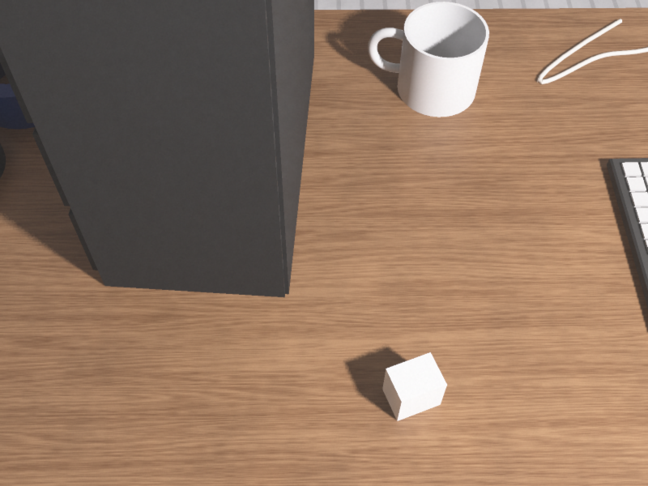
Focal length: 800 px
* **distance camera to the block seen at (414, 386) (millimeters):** 649
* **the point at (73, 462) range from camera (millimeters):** 655
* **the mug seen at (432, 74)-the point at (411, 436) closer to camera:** point at (411, 436)
